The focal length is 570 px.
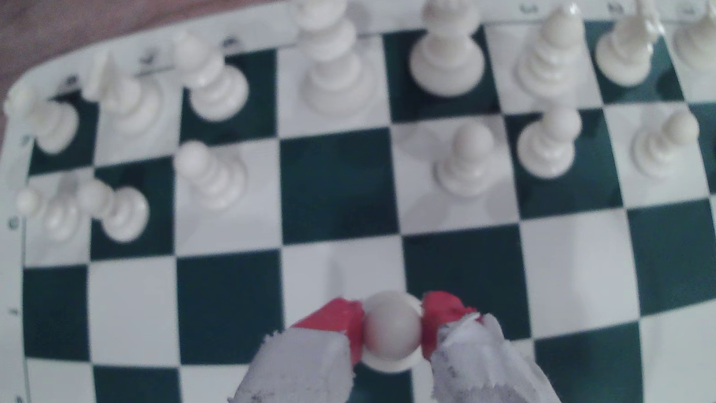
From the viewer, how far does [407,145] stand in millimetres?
178

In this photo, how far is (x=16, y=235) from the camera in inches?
7.35

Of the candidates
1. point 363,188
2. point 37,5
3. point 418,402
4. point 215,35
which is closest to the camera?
point 418,402

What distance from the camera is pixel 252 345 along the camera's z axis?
0.543 feet

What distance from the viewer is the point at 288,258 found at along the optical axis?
0.564 ft

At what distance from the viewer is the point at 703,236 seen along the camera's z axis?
6.19 inches

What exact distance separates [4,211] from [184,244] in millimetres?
93

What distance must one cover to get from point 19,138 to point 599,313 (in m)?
0.23

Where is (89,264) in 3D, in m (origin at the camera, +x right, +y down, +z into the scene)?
(-0.097, 0.023, 0.179)

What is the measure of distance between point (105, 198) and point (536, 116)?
0.14 meters

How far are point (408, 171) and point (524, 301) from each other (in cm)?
5.4

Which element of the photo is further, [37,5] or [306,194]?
[37,5]

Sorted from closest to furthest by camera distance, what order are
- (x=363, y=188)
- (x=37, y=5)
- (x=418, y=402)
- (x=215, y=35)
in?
(x=418, y=402)
(x=363, y=188)
(x=215, y=35)
(x=37, y=5)

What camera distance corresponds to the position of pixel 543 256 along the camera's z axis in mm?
163

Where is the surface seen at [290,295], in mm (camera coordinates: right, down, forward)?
(-20, 29, 169)

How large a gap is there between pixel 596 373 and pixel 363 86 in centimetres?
11.7

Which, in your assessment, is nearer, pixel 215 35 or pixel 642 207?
pixel 642 207

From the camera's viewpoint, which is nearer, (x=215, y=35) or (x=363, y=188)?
(x=363, y=188)

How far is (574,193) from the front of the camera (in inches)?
6.58

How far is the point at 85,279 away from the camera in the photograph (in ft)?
0.58

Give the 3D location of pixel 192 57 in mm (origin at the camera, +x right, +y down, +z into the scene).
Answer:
(-49, -43, 157)

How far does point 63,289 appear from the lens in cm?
17.8

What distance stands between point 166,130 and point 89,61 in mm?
58
